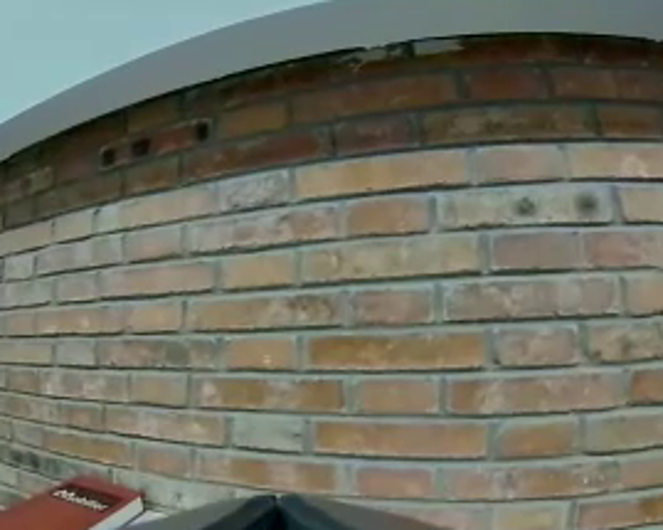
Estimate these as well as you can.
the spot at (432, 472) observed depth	431 millimeters
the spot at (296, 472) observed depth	462 millimeters
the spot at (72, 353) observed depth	553 millimeters
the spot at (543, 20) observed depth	398 millimeters
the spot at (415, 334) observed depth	455 millimeters
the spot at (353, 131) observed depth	497 millimeters
